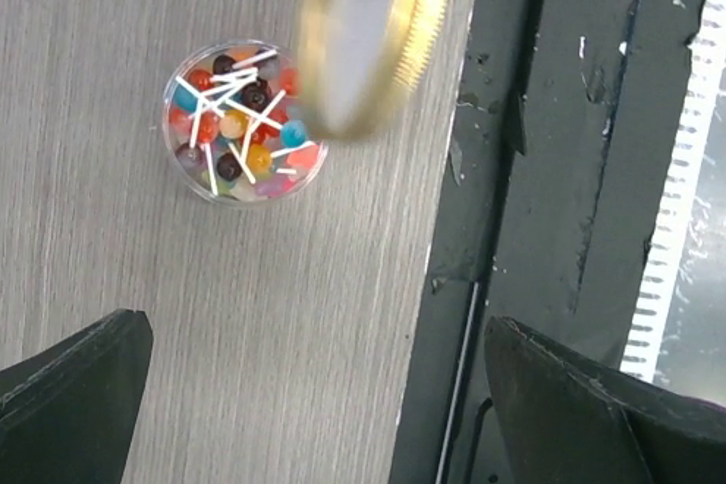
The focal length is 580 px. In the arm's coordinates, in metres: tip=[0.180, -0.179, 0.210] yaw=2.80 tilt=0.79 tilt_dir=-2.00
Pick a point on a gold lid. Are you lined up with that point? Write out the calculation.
Gold lid: at (374, 8)
Going straight down, the gripper lands at: (288, 253)
Offset right in the image ~ 0.015 m
Offset up in the image ~ 0.081 m
Image right, in the arm's axes = (cos(yaw), sin(yaw)) = (cos(2.80), sin(2.80)) = (-0.942, 0.335)
Image up, in the arm's axes = (-sin(yaw), cos(yaw)) = (-0.335, -0.942)
Move = offset right * image right + offset up * image up = 0.015 * (-0.942, 0.335) + 0.081 * (-0.335, -0.942) = (-0.041, -0.071) m
Goal = tip + move = (0.180, -0.179) + (-0.041, -0.071) = (0.139, -0.250) m
Distance to move = sqrt((-0.041)**2 + (-0.071)**2) = 0.082 m
Lined up (within 0.02 m)? 0.082 >= 0.02, so no
